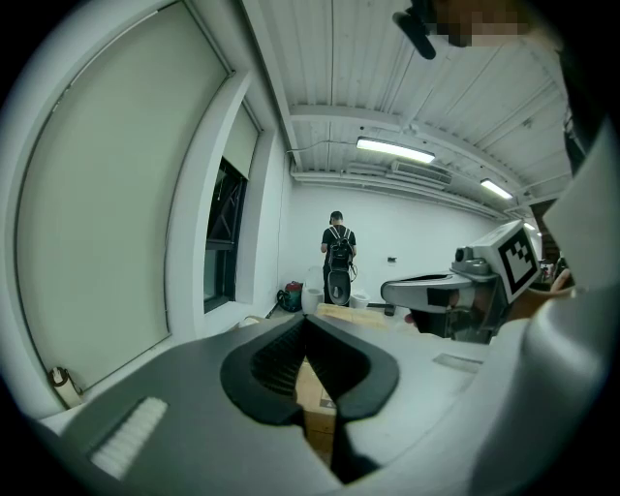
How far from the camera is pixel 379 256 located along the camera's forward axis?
285.0 centimetres

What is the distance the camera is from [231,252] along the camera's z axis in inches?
59.82

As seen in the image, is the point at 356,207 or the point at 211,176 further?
the point at 356,207

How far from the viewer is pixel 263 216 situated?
63.48 inches

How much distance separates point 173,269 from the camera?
686mm

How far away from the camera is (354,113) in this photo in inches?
53.39

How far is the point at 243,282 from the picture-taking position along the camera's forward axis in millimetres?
1522

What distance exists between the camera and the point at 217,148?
2.393 feet

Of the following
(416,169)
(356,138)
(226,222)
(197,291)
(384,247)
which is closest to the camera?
(197,291)

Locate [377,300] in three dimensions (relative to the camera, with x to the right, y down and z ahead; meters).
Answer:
(1.464, 1.151, 2.794)

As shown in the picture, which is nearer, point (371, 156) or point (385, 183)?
point (371, 156)

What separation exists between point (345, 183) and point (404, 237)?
5.695 ft

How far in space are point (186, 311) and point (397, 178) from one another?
11.211 ft

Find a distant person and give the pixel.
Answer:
(337, 255)

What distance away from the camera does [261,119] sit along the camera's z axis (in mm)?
1398

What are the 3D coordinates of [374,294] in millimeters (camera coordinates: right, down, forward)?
(1393, 1022, 2808)

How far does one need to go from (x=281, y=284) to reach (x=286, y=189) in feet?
5.750

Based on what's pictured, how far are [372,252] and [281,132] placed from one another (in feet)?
8.866
